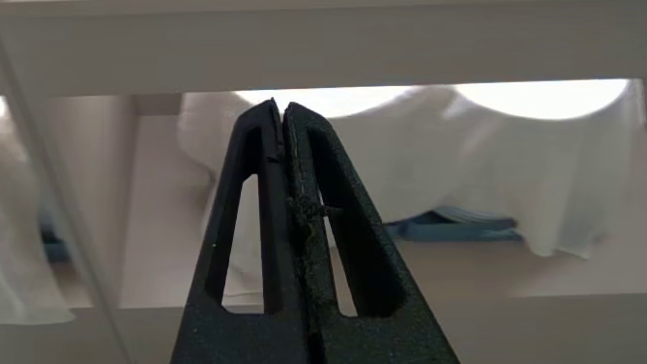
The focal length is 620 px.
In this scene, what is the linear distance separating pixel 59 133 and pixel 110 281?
0.266m

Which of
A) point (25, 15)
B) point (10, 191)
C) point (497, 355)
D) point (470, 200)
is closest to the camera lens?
point (25, 15)

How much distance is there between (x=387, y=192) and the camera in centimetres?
80.0

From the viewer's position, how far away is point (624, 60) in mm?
534

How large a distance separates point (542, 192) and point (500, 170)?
5.9 centimetres

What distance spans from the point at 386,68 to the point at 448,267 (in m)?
0.450

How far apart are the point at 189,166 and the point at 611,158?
565 mm

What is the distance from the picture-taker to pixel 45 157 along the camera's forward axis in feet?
1.824

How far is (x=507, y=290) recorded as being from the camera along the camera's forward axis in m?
0.884

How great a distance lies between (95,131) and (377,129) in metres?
0.324

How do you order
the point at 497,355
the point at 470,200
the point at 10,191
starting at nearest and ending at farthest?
the point at 10,191, the point at 470,200, the point at 497,355

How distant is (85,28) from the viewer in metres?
0.434

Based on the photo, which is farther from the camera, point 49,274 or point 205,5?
point 49,274

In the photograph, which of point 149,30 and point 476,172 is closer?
point 149,30

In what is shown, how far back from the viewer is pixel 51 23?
1.404ft

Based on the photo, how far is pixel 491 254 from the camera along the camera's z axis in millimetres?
910

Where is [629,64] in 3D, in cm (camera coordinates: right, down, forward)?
(24.1, -9.5, 54.0)

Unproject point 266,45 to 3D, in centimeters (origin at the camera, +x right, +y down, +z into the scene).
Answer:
(-4.5, -10.4, 47.0)

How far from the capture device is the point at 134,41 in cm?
45.0

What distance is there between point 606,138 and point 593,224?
0.475 feet

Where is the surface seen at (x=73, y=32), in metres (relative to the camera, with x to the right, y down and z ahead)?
(-0.184, -0.110, 0.437)

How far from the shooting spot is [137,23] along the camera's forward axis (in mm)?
436

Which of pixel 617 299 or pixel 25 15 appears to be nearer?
pixel 25 15
